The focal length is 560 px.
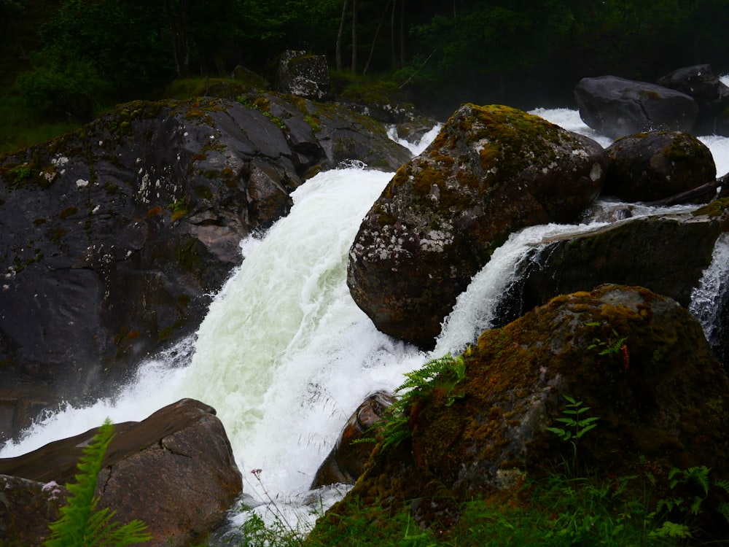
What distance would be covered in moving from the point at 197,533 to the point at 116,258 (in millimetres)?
8414

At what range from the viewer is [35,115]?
732 inches

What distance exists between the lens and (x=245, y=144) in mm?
12641

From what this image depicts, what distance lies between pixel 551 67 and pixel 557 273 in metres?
20.6

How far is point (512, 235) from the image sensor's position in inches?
279

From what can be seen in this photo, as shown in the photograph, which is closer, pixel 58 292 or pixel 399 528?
pixel 399 528

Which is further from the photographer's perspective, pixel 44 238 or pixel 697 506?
pixel 44 238

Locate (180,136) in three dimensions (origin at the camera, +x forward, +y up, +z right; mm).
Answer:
(12352, 3055, -4092)

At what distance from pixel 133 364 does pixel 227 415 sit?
3.53 m

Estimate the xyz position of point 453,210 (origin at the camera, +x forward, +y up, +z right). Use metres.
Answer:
(7.25, 0.82, 1.16)

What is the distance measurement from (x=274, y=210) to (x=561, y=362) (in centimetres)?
959

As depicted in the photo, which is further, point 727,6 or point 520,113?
point 727,6

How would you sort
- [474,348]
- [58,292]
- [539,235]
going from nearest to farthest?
[474,348] → [539,235] → [58,292]

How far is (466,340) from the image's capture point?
21.7 ft

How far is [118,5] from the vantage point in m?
19.3

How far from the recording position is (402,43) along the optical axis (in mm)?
25109

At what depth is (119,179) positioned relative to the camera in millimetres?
12930

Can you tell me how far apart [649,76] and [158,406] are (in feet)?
75.4

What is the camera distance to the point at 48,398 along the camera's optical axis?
10844 millimetres

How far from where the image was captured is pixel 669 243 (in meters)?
5.05

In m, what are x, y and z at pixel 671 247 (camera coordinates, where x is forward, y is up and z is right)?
(5.03, 0.23, 2.78)

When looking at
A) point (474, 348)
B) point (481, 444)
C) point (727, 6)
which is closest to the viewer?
point (481, 444)

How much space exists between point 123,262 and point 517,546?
37.3 feet
